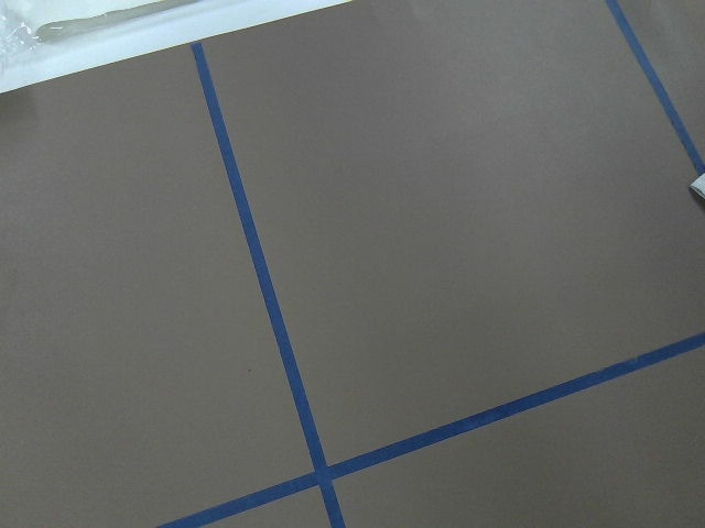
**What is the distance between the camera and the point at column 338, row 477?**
The camera is 39.3 cm from the point at column 338, row 477.

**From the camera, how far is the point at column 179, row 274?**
That's 42.7 cm.

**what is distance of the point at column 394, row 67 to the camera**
The camera is 48.0 cm from the point at column 394, row 67.

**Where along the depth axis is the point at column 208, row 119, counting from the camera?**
Approximately 46.2 cm.

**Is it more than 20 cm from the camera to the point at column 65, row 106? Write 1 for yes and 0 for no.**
1

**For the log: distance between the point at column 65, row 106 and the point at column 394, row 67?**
Looks like 30.2 cm.

